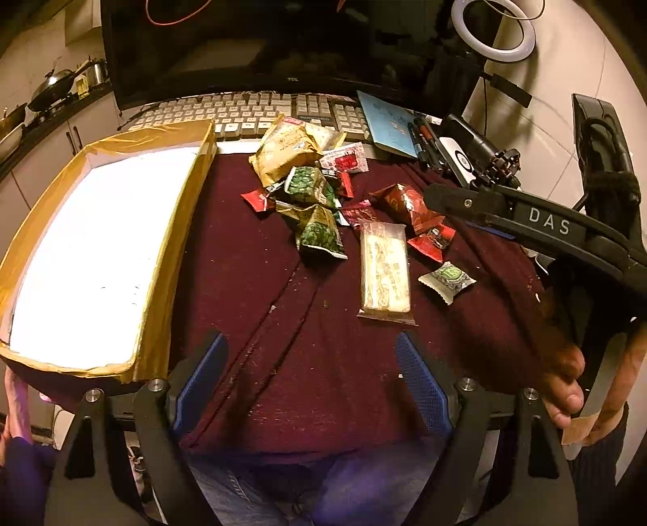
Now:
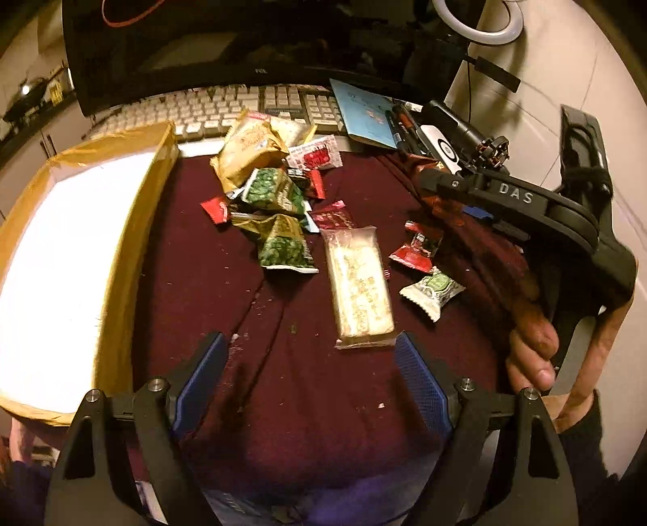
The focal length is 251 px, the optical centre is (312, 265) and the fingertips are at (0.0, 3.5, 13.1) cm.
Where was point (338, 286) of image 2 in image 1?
[367, 266]
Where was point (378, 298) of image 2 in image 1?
[400, 281]
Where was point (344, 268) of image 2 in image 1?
[374, 252]
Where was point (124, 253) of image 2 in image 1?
[173, 233]
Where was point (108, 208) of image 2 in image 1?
[149, 194]
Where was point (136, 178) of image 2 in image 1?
[182, 168]
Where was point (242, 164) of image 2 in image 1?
[281, 162]
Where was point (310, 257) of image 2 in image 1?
[341, 244]
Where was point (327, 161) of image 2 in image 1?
[355, 166]
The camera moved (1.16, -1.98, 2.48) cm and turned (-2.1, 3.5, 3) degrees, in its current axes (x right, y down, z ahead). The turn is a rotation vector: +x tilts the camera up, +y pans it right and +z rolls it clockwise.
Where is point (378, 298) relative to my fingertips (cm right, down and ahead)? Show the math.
In image 1: (400, 281)
Lens distortion: small
Without the rotation = (400, 281) rotated by (2.1, -3.5, -3) degrees = (383, 267)
Shift in y = 267 − 298 = -31 px
Pixels from centre = 267 − 265 = 2 px
Depth = (focal length × move down − pixels from centre × move ahead) ÷ shift = (251 × (-1.98) − 2 × 2.48) ÷ (-31) = (-496.98 − 4.96) ÷ (-31) = -501.94 ÷ (-31) = 16.2 cm
Right of the camera ≈ 4.4 cm
Down from the camera ≈ 2.2 cm
Offset = (right, down, depth) − fingertips = (4.4, 2.2, 16.2) − (0.0, 3.5, 13.1) = (4.4, -1.3, 3.1) cm
Is that point where the fingertips would close? no
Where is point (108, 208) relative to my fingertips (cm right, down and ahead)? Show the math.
In image 1: (149, 194)
Lens distortion: too large to triangulate
Estimated depth ≈ 18.9 cm
Right of the camera ≈ -21.2 cm
Down from the camera ≈ -5.8 cm
Offset = (right, down, depth) − fingertips = (-21.2, -5.8, 18.9) − (0.0, 3.5, 13.1) = (-21.2, -9.3, 5.8) cm
Is that point where the fingertips would close? no
